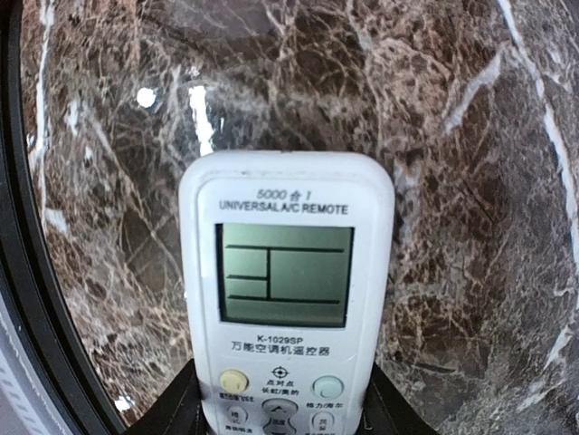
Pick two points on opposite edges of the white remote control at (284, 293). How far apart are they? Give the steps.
Real span ≈ 4.6 cm
Opposite edges: (186, 293), (384, 293)
Span in the image = 384 − 186 = 198 px
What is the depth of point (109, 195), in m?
0.096
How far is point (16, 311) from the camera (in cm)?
11.8
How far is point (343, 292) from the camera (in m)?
0.066
